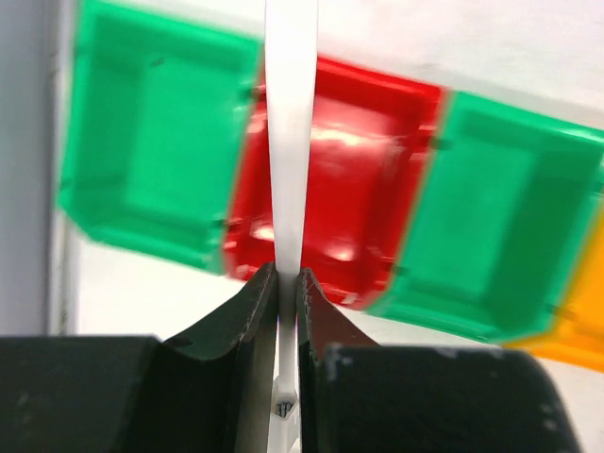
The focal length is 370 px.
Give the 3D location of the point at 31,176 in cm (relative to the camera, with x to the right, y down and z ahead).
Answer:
(-25.5, -5.1, 34.8)

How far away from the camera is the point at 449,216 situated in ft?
1.070

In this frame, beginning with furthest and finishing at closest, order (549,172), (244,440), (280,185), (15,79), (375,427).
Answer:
(15,79)
(549,172)
(280,185)
(244,440)
(375,427)

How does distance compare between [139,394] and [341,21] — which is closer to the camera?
[139,394]

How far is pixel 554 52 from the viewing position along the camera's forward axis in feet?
0.975

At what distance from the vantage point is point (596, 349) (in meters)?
0.303

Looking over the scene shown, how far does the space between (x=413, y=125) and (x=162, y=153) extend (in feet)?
0.690

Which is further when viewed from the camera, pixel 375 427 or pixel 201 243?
pixel 201 243

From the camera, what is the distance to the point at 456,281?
33.8 centimetres

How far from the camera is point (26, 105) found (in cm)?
32.8

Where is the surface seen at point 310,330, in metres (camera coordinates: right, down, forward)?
(0.002, 0.022, 0.081)

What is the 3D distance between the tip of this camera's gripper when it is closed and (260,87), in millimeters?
140

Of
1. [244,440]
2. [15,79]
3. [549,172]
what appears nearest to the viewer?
[244,440]

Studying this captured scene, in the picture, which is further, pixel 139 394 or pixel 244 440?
pixel 244 440

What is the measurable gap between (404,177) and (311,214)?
0.098 m

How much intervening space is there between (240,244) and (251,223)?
0.029 metres

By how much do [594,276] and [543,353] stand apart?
93mm

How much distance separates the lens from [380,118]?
306 mm

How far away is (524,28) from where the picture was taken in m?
0.294

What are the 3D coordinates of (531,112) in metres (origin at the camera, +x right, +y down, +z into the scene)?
(0.149, -0.076, 0.235)

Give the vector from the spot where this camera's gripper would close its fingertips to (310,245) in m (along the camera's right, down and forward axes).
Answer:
(0.014, -0.004, 0.185)

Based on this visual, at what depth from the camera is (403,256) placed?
0.255 meters

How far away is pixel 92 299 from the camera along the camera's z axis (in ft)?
1.190

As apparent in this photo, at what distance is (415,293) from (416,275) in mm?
22

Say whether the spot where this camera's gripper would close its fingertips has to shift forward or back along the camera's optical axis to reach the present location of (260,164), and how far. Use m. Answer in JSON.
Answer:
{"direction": "forward", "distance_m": 0.109}

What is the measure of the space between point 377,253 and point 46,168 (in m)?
0.322

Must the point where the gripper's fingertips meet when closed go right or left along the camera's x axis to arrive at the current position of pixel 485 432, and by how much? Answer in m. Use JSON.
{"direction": "right", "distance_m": 0.020}
